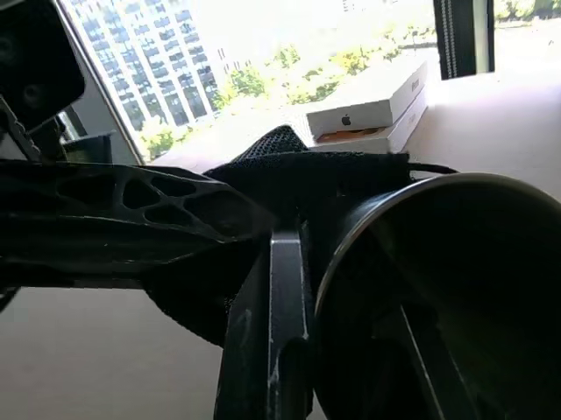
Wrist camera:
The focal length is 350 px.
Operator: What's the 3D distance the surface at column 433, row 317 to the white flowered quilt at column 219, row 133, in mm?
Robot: I can't see the white flowered quilt here.
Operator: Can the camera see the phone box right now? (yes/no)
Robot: Yes.
